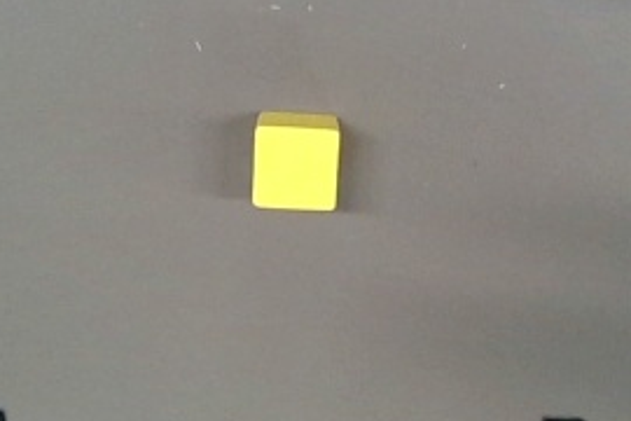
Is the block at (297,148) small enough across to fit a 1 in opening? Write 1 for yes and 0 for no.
0
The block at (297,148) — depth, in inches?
21
